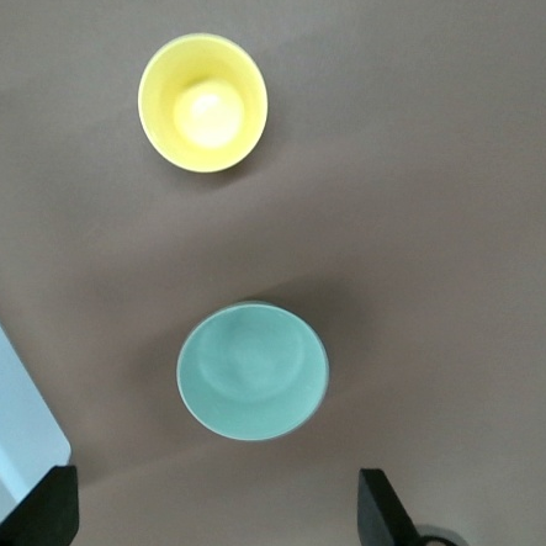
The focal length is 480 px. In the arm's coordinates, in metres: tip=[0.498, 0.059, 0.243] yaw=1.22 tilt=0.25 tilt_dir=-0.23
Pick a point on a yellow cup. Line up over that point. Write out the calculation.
Yellow cup: at (202, 102)
Going straight down, the gripper lands at: (228, 270)
Error right in the picture ≈ -0.014 m
Error up in the picture ≈ 0.131 m
Picture right, in the arm's axes = (cos(yaw), sin(yaw)) = (cos(1.22), sin(1.22)) = (0.344, 0.939)
Picture up, in the arm's axes = (-sin(yaw), cos(yaw)) = (-0.939, 0.344)
Move = error right × picture right + error up × picture up = -0.014 × (0.344, 0.939) + 0.131 × (-0.939, 0.344) = (-0.128, 0.032) m
Goal = tip + move = (0.498, 0.059) + (-0.128, 0.032) = (0.370, 0.091) m
Length of the move = √((-0.128)² + 0.032²) = 0.132 m
Lined up already (within 0.02 m)? 0.132 ≥ 0.02, so no
